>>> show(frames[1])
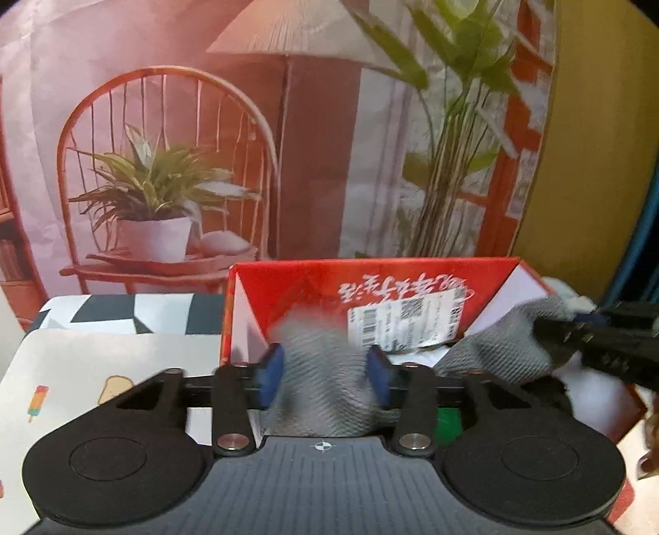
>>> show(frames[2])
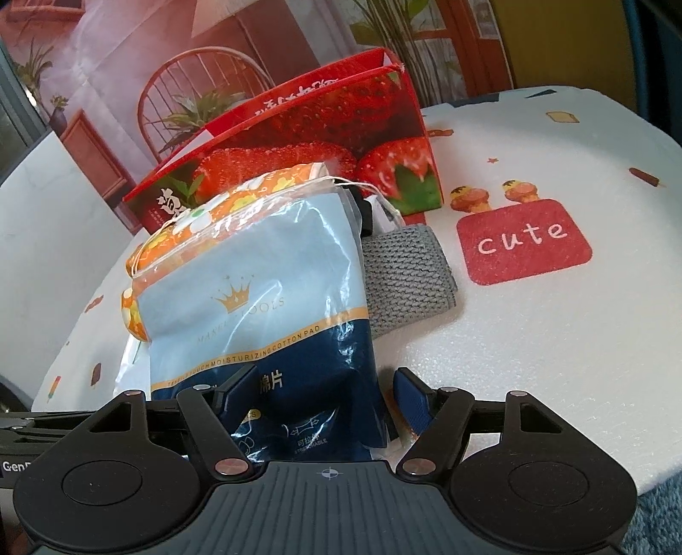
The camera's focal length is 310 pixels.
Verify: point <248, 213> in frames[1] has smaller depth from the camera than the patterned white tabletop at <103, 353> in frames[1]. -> nope
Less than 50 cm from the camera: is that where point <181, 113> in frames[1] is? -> yep
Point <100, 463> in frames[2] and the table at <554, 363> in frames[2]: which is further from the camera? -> the table at <554, 363> in frames[2]
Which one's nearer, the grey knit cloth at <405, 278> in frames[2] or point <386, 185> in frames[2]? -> the grey knit cloth at <405, 278> in frames[2]
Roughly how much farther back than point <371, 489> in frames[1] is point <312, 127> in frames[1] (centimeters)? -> approximately 36.6 cm
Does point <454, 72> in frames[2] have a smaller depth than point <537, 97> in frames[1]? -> nope
